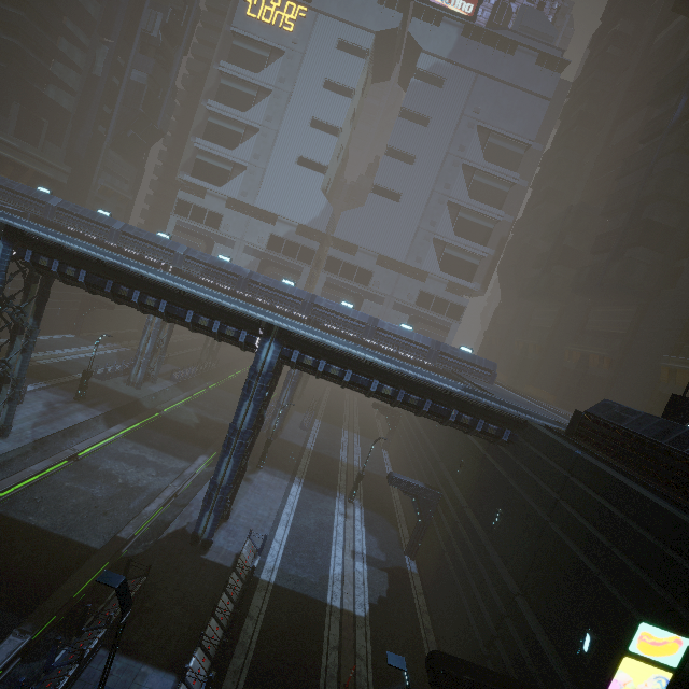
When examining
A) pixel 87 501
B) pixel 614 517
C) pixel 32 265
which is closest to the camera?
pixel 614 517

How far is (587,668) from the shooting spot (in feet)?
32.0

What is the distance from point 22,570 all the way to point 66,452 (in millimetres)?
8060

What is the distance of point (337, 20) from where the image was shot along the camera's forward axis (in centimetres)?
5216

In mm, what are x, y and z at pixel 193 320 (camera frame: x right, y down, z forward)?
(-7155, -1146, 16297)

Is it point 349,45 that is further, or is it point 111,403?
point 349,45

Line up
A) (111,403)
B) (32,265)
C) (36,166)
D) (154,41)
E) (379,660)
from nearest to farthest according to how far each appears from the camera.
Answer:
(379,660), (32,265), (111,403), (36,166), (154,41)

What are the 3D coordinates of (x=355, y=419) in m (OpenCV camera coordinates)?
(1.59, 10.50, 48.34)

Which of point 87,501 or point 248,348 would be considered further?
point 87,501

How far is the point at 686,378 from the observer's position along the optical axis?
2431cm

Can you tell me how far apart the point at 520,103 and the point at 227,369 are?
60.0m

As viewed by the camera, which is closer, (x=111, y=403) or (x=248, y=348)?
(x=248, y=348)

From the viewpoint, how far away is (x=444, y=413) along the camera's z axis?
1641cm

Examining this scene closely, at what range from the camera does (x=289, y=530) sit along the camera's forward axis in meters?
21.1

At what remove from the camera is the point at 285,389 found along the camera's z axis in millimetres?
31766

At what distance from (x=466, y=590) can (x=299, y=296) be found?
77.0 feet

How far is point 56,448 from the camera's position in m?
21.7

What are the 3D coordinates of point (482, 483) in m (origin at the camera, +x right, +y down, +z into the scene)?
(7.42, 7.47, 18.47)

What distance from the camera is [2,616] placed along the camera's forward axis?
41.4 ft

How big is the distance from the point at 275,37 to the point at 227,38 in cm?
910

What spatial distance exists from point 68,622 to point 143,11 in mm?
68775

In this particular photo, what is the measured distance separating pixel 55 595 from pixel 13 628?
4.24 ft

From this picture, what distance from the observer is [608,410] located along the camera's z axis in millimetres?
13102
